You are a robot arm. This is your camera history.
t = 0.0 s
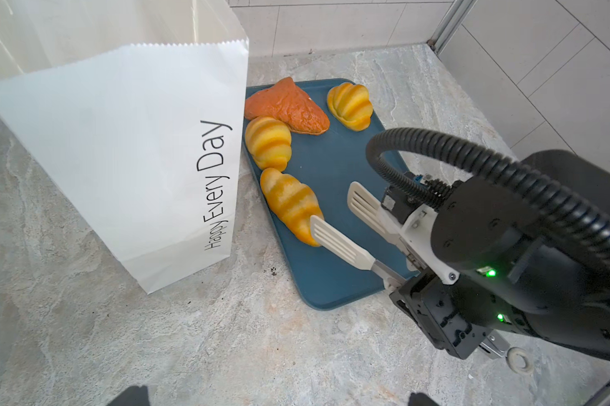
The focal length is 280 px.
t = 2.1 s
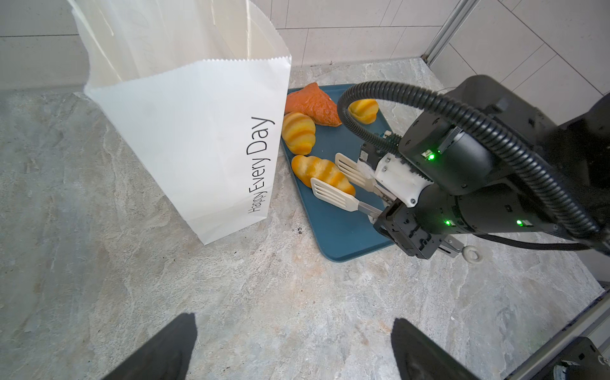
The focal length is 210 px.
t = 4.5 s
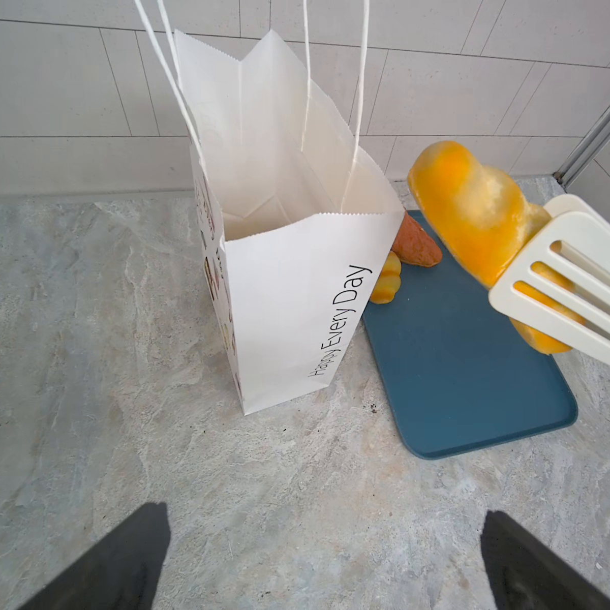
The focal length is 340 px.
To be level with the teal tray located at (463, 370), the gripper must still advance 33.6 centimetres.
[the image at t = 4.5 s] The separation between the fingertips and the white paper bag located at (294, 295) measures 16.0 centimetres.
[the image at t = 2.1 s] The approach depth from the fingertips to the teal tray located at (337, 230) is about 26.5 centimetres.
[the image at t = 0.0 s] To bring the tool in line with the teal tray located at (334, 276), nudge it right.
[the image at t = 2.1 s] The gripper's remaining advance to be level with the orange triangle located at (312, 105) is 42.5 centimetres.
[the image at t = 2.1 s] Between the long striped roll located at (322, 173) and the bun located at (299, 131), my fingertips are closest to the long striped roll.
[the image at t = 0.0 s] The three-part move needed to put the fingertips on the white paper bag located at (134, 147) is 7.9 centimetres to the left, 6.0 centimetres up and 10.1 centimetres forward.
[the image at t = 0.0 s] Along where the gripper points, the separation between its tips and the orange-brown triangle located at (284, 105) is 43.2 centimetres.
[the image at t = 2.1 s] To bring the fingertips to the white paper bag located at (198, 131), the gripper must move 6.7 centimetres to the left, 6.1 centimetres up and 9.6 centimetres forward.
